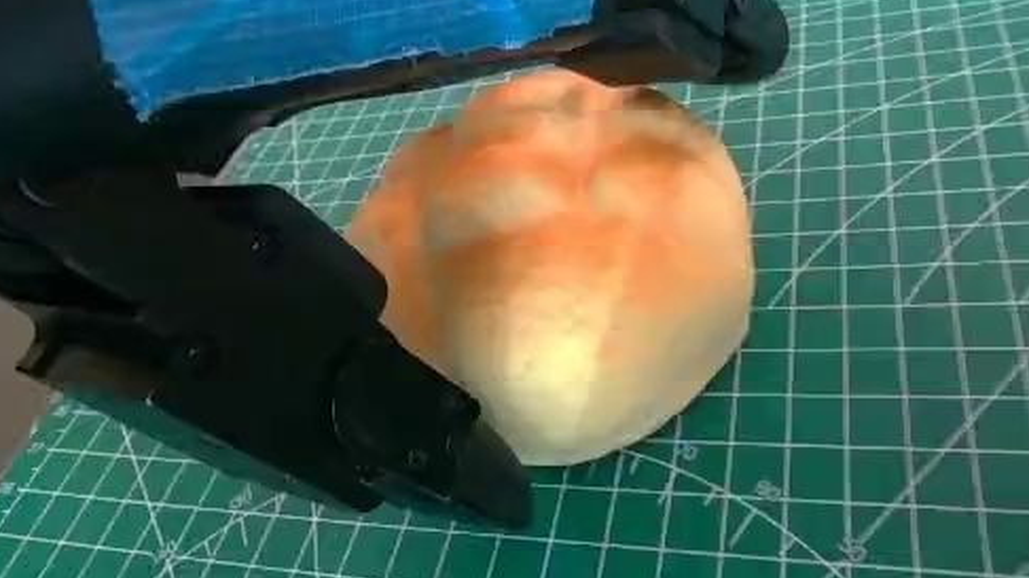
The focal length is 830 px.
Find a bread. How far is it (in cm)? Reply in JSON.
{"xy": [557, 236], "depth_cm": 13.2}
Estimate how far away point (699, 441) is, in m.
0.15
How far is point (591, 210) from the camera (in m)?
0.13
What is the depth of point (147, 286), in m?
0.07
